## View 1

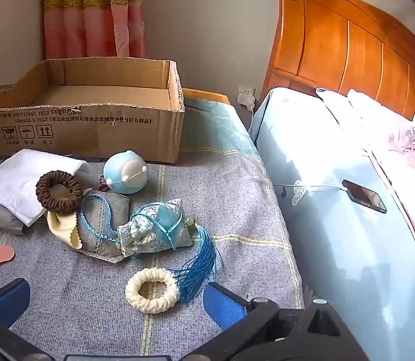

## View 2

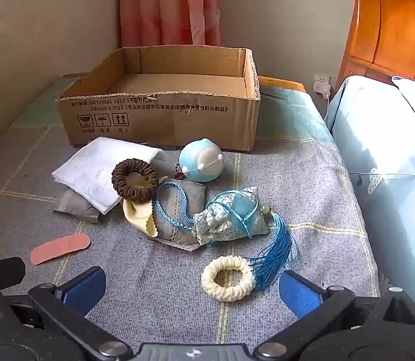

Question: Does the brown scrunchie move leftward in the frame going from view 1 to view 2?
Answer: no

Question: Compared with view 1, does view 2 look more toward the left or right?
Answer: left

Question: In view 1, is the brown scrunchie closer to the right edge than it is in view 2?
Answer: no

